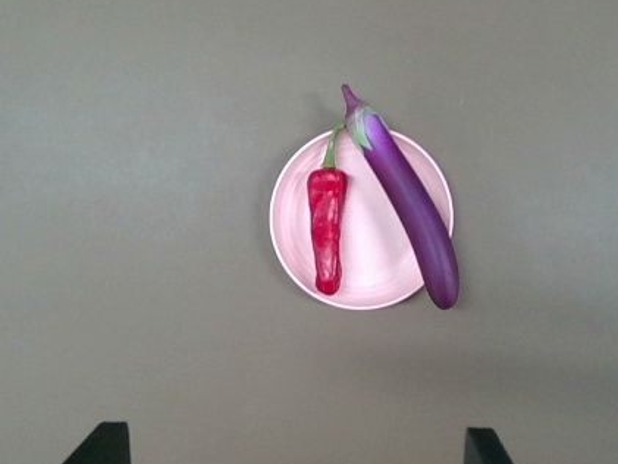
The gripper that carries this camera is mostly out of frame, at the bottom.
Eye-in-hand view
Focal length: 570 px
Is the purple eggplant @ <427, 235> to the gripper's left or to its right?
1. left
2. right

2.

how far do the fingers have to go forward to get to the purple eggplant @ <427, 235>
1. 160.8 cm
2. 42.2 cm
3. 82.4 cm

2.

